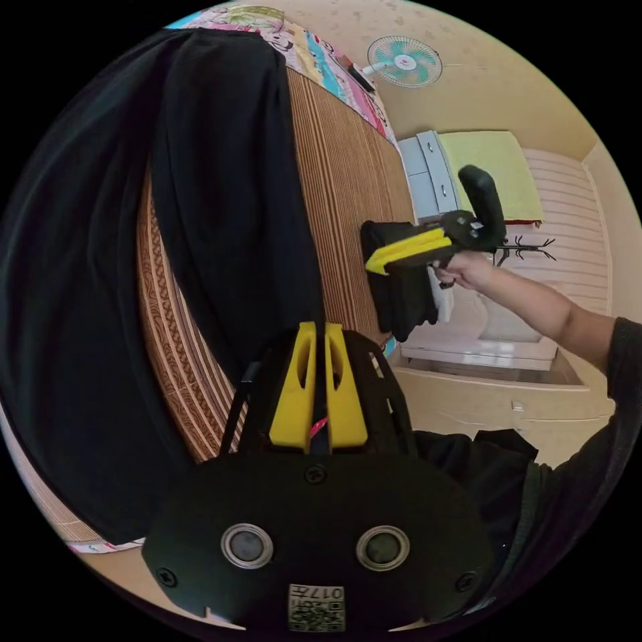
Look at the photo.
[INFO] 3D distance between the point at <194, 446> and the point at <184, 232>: 266 mm.
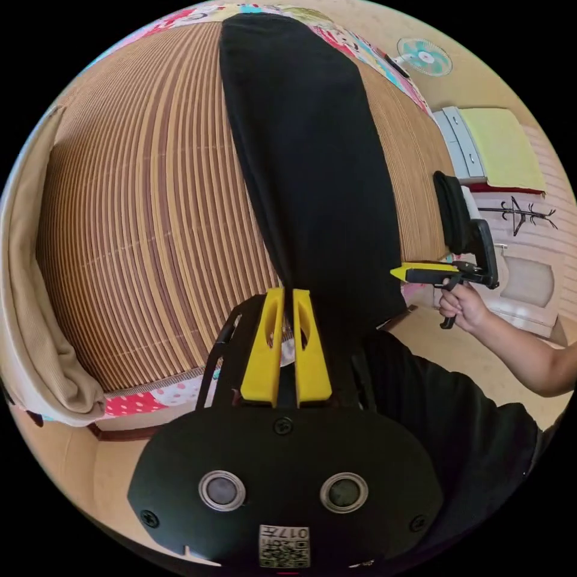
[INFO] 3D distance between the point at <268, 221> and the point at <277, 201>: 34 mm.
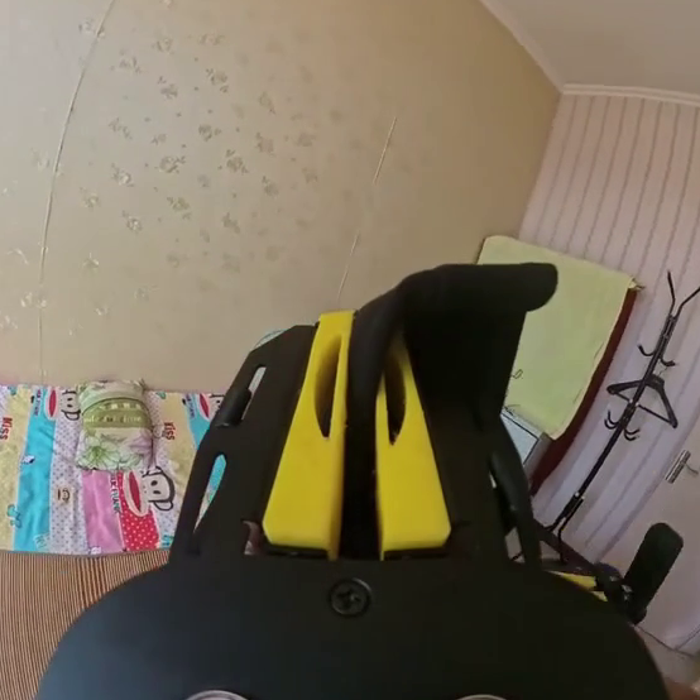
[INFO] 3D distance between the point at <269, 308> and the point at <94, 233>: 879 mm.
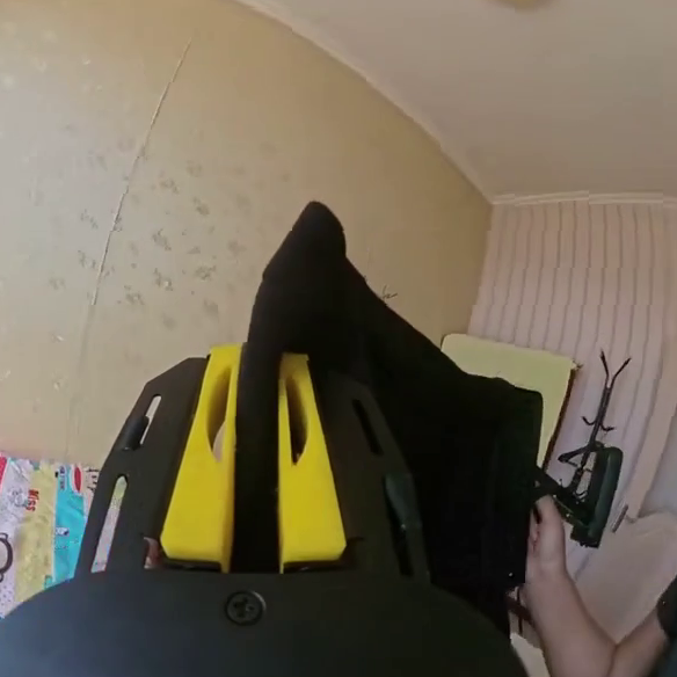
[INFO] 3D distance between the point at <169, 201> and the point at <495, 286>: 2740 mm.
